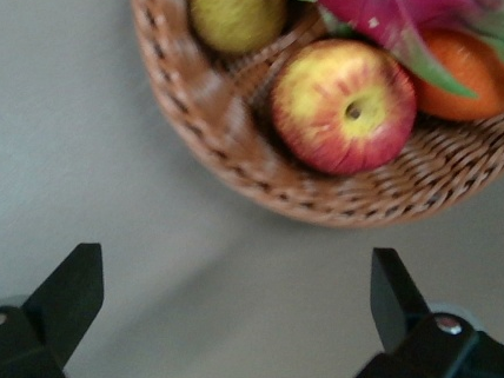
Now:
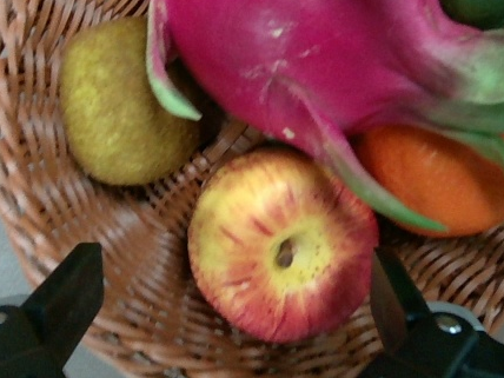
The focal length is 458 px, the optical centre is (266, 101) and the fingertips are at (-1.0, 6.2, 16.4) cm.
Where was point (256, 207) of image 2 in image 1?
[341, 73]
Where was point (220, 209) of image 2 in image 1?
[313, 72]
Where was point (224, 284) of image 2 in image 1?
[310, 125]
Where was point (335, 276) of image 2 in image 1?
[385, 131]
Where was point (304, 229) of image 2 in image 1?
[368, 95]
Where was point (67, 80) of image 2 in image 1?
out of view
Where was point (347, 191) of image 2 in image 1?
[403, 73]
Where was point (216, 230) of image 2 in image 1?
[308, 86]
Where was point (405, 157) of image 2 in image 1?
[447, 54]
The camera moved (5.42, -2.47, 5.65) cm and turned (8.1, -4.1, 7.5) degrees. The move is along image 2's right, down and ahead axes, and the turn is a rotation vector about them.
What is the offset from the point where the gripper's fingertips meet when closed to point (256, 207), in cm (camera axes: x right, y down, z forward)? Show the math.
In image 1: (341, 73)
Lens distortion: small
Corrected for the turn = (341, 73) rotated by (-8.1, 4.1, -7.5) degrees = (375, 126)
Shift in x = 375 − 256 = 119 px
Pixels from centre = 375 − 266 = 109 px
Depth = (focal length × move right − pixels from centre × move ahead) / shift = (458 × 5.42 − 109 × 5.65) / 119 = (2482.36 − 615.85) / 119 = 1866.51 / 119 = 15.7 cm
Right of the camera = (x − centre x) × depth / focal length = (256 − 266) × 15.7 / 458 = -0.3 cm
Down from the camera = (y − centre y) × depth / focal length = (207 − 101) × 15.7 / 458 = 3.6 cm
From the fingertips = (right, down, depth) − fingertips = (-0.3, 3.6, 15.7) − (-1.0, 6.2, 16.4) = (0.7, -2.6, -0.7) cm
Would closing now pinch that exact spot? no
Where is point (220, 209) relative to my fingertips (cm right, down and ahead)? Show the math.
In image 1: (313, 72)
Lens distortion: small
Corrected for the turn = (313, 72) rotated by (-8.1, 4.1, -7.5) degrees = (346, 129)
Shift in x = 346 − 220 = 126 px
Pixels from centre = 346 − 266 = 80 px
Depth = (focal length × move right − pixels from centre × move ahead) / shift = (458 × 5.42 − 80 × 5.65) / 126 = (2482.36 − 452) / 126 = 2030.36 / 126 = 16.1 cm
Right of the camera = (x − centre x) × depth / focal length = (220 − 266) × 16.1 / 458 = -1.6 cm
Down from the camera = (y − centre y) × depth / focal length = (209 − 101) × 16.1 / 458 = 3.8 cm
From the fingertips = (right, down, depth) − fingertips = (-1.6, 3.8, 16.1) − (-1.0, 6.2, 16.4) = (-0.6, -2.4, -0.3) cm
Would closing now pinch that exact spot? no
